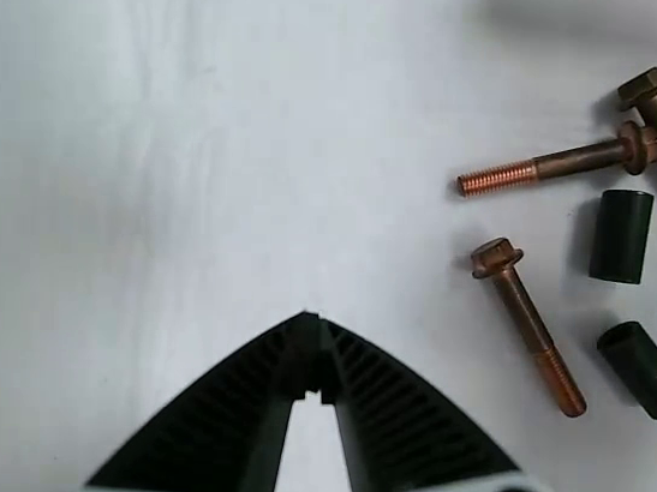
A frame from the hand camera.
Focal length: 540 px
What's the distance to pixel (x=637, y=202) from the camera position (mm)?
About 194 mm.
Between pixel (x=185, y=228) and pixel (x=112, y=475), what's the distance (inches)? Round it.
About 6 in.
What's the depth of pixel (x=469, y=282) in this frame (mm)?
About 213 mm.
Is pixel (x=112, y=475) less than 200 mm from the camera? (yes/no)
Yes.
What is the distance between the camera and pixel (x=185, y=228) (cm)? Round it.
About 22 cm.
